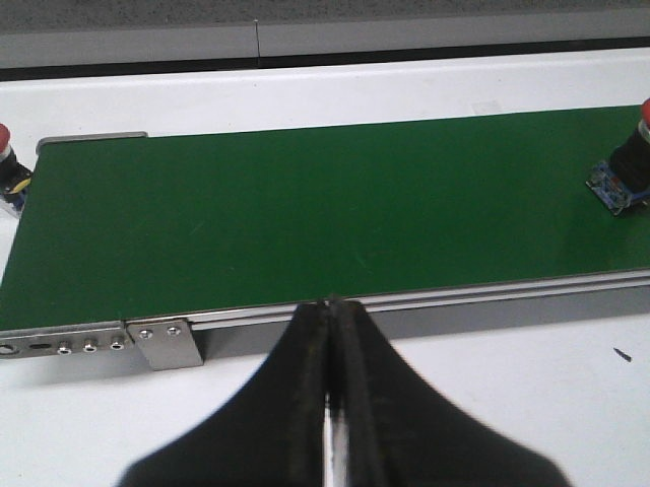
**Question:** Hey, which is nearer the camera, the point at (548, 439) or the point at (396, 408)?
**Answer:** The point at (396, 408) is in front.

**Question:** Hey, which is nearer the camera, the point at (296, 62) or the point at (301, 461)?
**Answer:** The point at (301, 461) is in front.

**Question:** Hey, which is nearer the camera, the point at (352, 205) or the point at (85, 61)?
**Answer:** The point at (352, 205) is in front.

